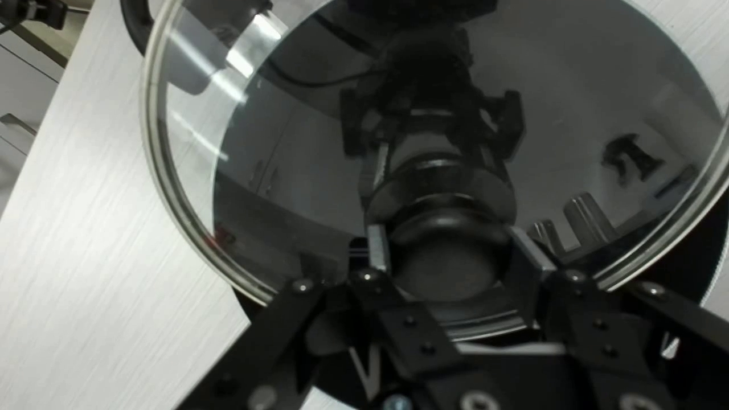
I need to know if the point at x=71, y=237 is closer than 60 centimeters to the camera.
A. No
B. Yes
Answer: B
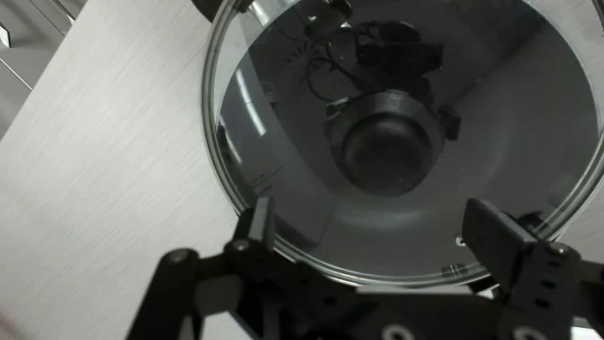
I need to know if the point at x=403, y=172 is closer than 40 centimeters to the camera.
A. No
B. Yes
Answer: B
